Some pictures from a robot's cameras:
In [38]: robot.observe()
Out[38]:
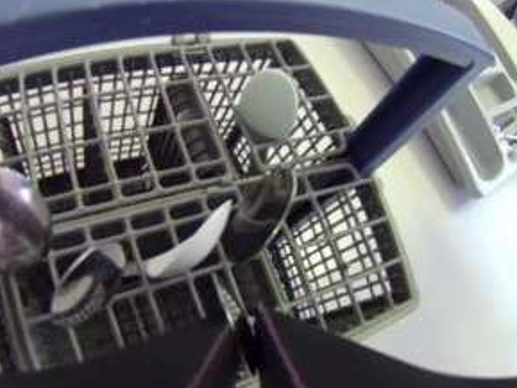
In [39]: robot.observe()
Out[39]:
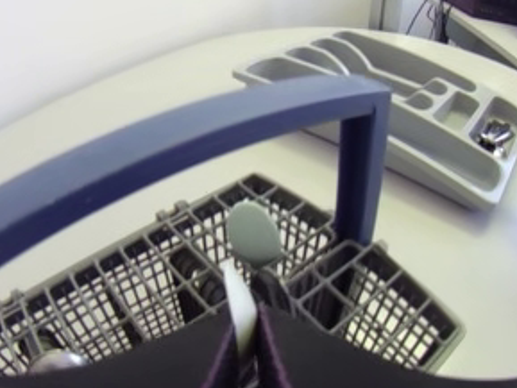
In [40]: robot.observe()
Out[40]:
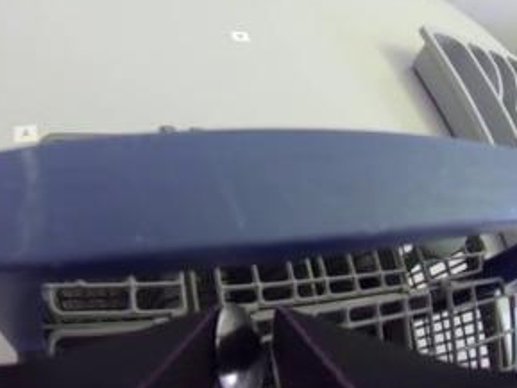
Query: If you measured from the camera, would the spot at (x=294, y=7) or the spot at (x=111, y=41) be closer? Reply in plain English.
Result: Weighing the spot at (x=294, y=7) against the spot at (x=111, y=41) for camera distance, the nearer is the spot at (x=111, y=41).
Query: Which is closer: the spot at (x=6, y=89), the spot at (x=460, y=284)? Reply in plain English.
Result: The spot at (x=6, y=89) and the spot at (x=460, y=284) differ in depth, and the closer of them is the spot at (x=460, y=284).
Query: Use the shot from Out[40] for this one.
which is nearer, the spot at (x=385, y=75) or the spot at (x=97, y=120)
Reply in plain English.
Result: Weighing the spot at (x=385, y=75) against the spot at (x=97, y=120) for camera distance, the nearer is the spot at (x=97, y=120).
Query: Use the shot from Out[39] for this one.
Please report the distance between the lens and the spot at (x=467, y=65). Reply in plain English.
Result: The camera is separated from the spot at (x=467, y=65) by 0.732 meters.
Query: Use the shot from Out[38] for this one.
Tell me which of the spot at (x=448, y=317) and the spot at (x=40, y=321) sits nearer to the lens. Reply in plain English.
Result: In the comparison between the spot at (x=448, y=317) and the spot at (x=40, y=321), the closer to the camera is the spot at (x=40, y=321).
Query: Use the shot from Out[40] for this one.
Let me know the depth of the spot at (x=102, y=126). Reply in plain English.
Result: From where the picture was taken, the spot at (x=102, y=126) is about 0.288 meters away.
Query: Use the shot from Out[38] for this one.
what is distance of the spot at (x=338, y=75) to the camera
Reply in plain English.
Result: Looking through the camera, the spot at (x=338, y=75) is about 0.387 meters away.
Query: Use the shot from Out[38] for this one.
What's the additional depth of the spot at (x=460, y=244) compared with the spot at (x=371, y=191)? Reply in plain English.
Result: From the camera, the spot at (x=460, y=244) is more distant than the spot at (x=371, y=191) by 0.174 meters.
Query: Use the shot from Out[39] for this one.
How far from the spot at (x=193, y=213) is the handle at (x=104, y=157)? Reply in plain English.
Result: The 3D distance between the handle at (x=104, y=157) and the spot at (x=193, y=213) comes to 0.114 meters.
